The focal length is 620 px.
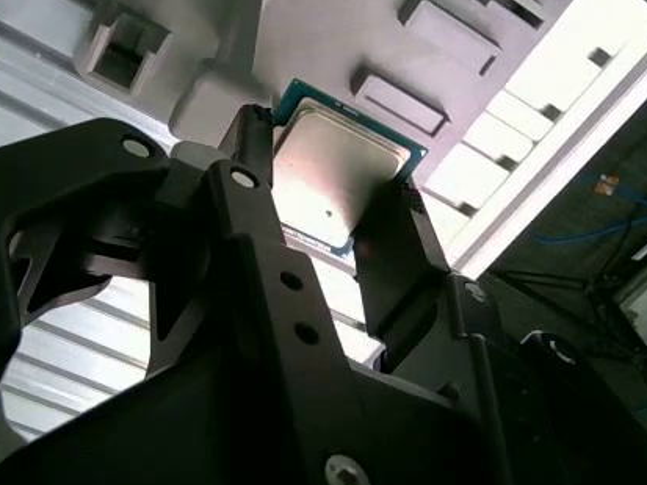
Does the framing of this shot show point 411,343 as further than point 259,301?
Yes

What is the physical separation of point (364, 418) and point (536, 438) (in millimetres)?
27

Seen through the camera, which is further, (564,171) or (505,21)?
(564,171)

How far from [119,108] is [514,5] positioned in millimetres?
228

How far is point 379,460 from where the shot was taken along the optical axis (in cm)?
6.9

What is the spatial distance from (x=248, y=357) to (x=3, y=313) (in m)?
0.029

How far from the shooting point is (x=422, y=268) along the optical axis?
130mm

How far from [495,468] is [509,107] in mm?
331

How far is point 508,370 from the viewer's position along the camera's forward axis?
9.7 centimetres

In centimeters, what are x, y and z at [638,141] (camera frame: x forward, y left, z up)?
(136.3, -67.4, 21.8)

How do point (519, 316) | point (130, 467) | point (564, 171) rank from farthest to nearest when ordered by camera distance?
point (519, 316) → point (564, 171) → point (130, 467)

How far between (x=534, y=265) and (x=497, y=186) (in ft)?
3.902

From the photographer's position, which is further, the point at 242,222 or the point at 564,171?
the point at 564,171

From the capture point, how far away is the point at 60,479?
0.057 metres

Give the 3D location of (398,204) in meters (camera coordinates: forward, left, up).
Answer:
(0.149, -0.018, 0.009)

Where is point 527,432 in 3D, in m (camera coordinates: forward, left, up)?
(0.086, -0.027, -0.026)

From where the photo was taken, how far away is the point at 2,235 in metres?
0.075

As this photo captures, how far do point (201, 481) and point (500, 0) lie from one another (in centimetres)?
31.9

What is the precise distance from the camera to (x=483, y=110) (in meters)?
0.368

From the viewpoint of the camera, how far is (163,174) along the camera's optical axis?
10.7cm

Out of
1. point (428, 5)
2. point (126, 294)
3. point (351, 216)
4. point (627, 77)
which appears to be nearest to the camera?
point (351, 216)

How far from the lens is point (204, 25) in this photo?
32.9cm

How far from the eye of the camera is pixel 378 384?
88mm
